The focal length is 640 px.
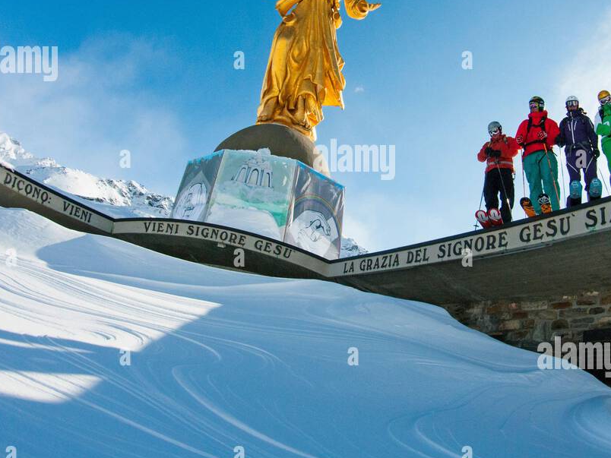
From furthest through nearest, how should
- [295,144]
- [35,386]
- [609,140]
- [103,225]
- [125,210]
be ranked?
[125,210] > [295,144] > [103,225] > [609,140] > [35,386]

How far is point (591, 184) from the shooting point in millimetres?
7171

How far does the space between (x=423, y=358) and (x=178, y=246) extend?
5890mm

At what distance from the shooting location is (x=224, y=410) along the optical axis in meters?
3.95

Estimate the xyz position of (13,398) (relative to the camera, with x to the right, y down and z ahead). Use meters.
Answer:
(-1.38, 0.80, 3.22)

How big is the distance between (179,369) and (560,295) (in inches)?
189

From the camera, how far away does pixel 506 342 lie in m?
7.72

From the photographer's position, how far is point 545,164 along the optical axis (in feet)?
26.9

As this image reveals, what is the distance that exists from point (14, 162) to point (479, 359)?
40289 millimetres

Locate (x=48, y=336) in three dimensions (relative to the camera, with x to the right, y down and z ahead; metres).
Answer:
(-1.67, 0.70, 4.37)

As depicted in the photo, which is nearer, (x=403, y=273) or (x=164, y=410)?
(x=164, y=410)

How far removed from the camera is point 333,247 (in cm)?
1306

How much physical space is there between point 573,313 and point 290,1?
1176cm

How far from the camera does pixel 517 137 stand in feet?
27.9

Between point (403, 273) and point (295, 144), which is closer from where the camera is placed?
point (403, 273)

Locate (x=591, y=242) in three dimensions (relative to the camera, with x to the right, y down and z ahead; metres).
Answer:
(2.99, 0.14, 6.53)

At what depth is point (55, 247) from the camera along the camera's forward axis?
27.7 feet

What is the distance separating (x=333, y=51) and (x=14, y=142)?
3704cm

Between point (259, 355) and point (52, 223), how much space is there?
5422 mm

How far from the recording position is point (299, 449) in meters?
3.57

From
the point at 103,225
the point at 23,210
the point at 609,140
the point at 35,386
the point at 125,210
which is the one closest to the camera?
the point at 35,386

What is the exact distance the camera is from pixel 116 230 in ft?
36.8

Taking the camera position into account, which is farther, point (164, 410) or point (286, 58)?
point (286, 58)
